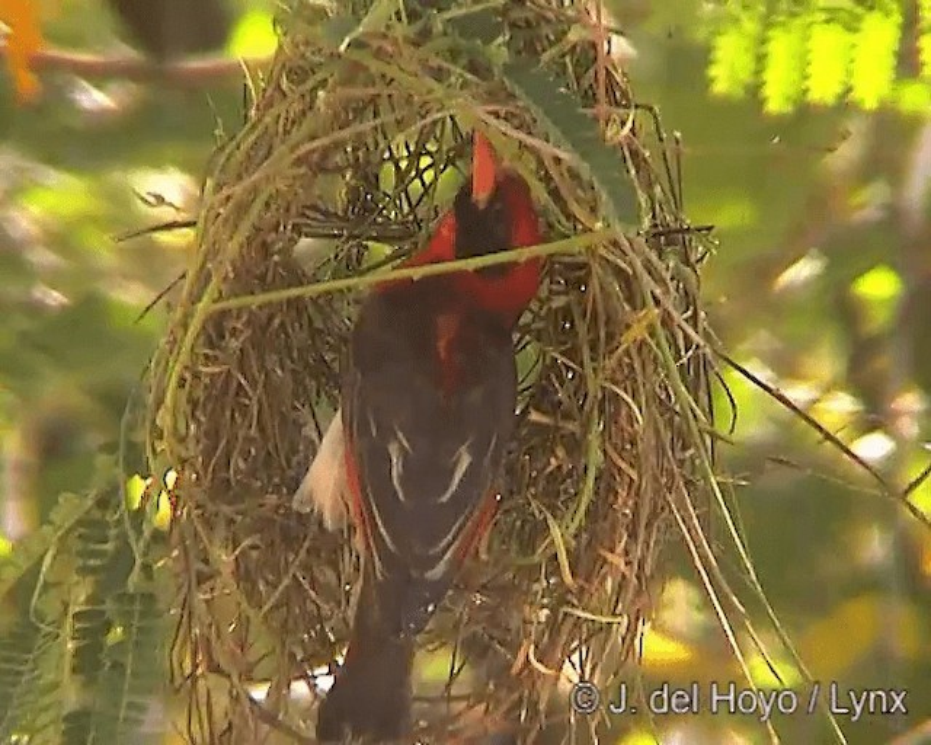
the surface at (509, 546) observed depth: 57.4 cm
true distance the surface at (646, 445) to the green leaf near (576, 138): 9.5 cm
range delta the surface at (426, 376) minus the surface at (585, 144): 9.5 cm
